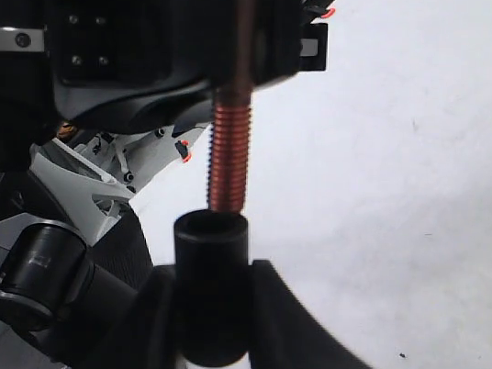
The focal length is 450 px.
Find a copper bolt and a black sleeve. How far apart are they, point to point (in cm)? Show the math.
Copper bolt: pixel (229, 164), depth: about 10.7 cm
Black sleeve: pixel (211, 287), depth: about 10.1 cm
Difference in the image plane: about 2.8 cm
Depth difference = 10.7 - 10.1 = 0.6 cm
Total distance = sqrt(difference in the image plane^2 + depth difference^2) = sqrt(2.8^2 + 0.6^2) = 2.9 cm
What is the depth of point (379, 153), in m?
0.438
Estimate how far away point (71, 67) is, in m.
0.153
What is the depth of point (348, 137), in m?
0.488
